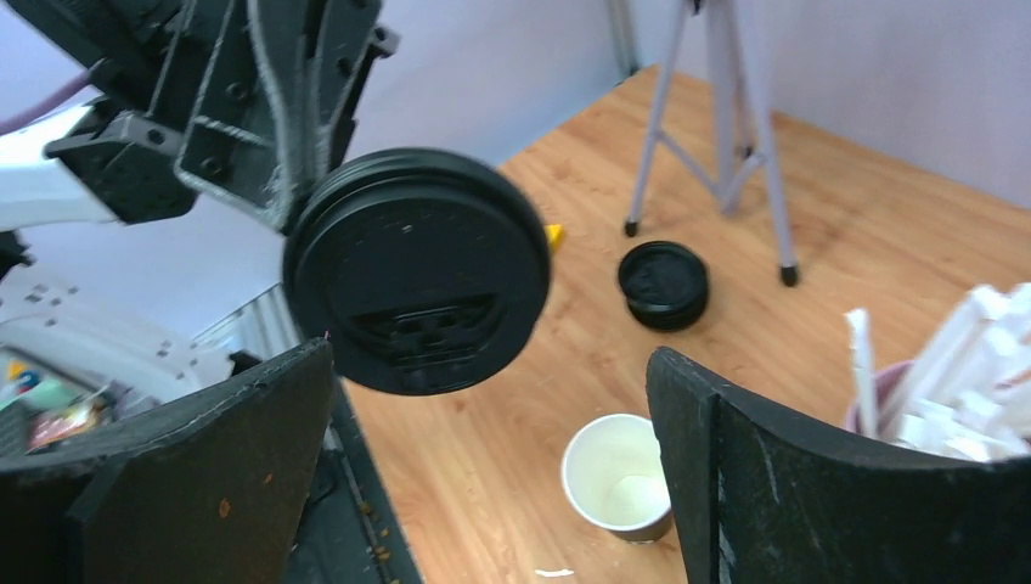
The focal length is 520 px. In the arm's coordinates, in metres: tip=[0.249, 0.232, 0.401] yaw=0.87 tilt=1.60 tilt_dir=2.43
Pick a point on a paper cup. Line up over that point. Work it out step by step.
Paper cup: at (613, 481)
Spot straight below the gripper: below the image
Offset right in the image ≈ -0.006 m
Offset up in the image ≈ 0.084 m
Image right, in the arm's axes = (cos(yaw), sin(yaw)) = (cos(0.87), sin(0.87)) = (0.645, 0.764)
Image up, in the arm's axes = (-sin(yaw), cos(yaw)) = (-0.764, 0.645)
Move = offset right × image right + offset up × image up = -0.006 × (0.645, 0.764) + 0.084 × (-0.764, 0.645) = (-0.068, 0.050) m
Goal = tip + move = (0.249, 0.232) + (-0.068, 0.050) = (0.181, 0.282) m
Distance to move = √((-0.068)² + 0.050²) = 0.084 m
Lined up before moving (within 0.02 m)? 0.084 ≥ 0.02, so no
